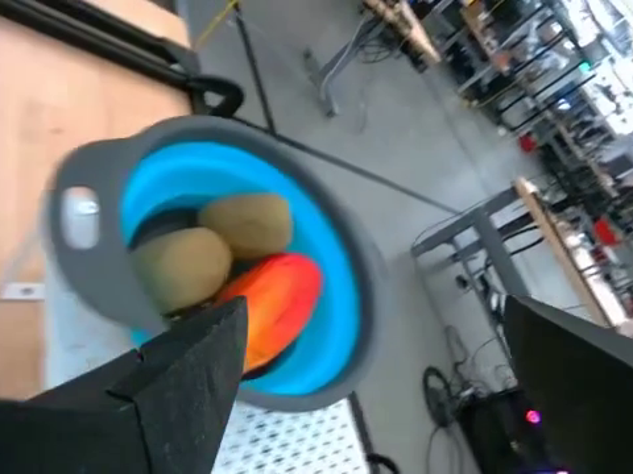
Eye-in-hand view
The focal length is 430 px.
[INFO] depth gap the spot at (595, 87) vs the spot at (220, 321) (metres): 4.11
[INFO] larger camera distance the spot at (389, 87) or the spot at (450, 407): spot at (389, 87)
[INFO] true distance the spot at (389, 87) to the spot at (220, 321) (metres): 4.47
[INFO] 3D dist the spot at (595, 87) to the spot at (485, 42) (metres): 1.26
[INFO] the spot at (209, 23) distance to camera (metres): 2.44
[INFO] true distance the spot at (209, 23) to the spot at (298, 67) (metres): 0.72
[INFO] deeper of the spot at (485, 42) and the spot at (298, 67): spot at (485, 42)
